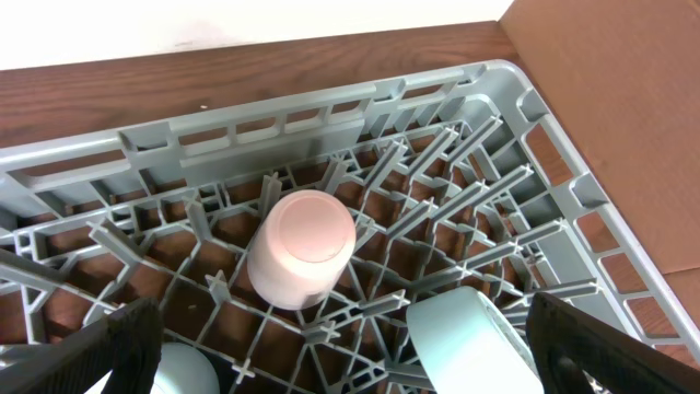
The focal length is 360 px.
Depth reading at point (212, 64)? Maybe 382 mm.
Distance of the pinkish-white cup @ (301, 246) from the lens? The pinkish-white cup @ (301, 246) sits about 213 mm away.
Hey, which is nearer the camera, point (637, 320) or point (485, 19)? Pretty sure it's point (637, 320).
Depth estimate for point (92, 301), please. Approximately 251 mm.
